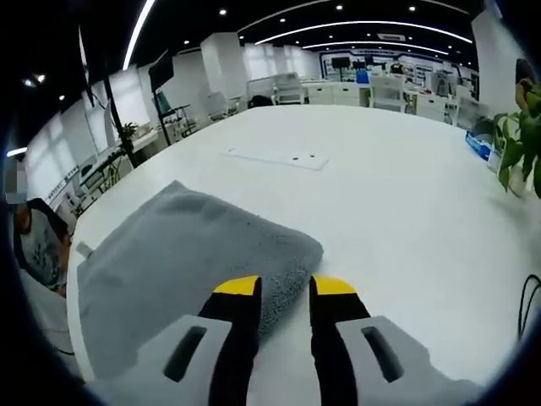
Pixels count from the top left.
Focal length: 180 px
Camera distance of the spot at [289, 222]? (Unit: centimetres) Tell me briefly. I'd estimate 21.3cm.
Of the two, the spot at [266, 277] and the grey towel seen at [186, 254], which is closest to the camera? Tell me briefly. The spot at [266, 277] is the nearer one.
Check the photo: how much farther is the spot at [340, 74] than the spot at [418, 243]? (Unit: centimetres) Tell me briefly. By about 428.9cm.
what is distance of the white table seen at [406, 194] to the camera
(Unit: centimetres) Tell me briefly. About 20.9cm from the camera.
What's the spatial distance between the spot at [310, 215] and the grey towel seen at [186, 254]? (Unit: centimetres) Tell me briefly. Straight line: 16.5cm.
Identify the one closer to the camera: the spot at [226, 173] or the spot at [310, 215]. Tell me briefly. Should be the spot at [310, 215].
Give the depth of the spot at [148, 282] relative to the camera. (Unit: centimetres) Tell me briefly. 16.3cm.
